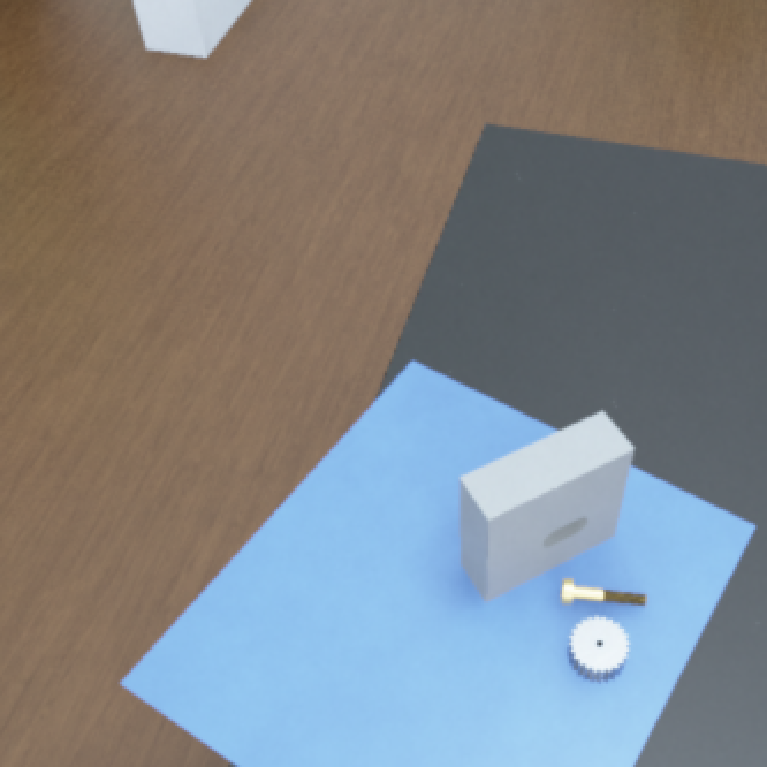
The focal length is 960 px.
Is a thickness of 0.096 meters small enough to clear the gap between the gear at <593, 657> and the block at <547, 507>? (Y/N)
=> N
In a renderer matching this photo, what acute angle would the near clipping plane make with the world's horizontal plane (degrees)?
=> 41 degrees
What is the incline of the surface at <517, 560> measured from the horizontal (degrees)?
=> 90 degrees
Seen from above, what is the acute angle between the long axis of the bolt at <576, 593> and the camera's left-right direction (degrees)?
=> 11 degrees
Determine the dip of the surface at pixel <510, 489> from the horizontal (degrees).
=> 0 degrees
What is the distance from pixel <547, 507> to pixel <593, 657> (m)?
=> 0.130 meters
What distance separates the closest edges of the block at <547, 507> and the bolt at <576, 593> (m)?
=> 0.019 meters
